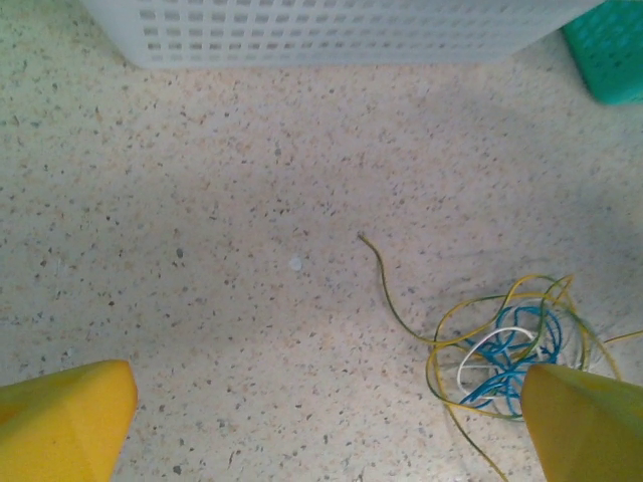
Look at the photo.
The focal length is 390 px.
- Laying a cloth over one half of the frame, right or left, which half leaves the part of the white basket at (162, 34) covered?
- Left.
- Which border of the frame, right or left, lies nearest the white basket at (162, 34)?
- Left.
- Were the photo reflected across its vertical midline, where would the teal basket at (604, 37) end up, right or left?
- Left.
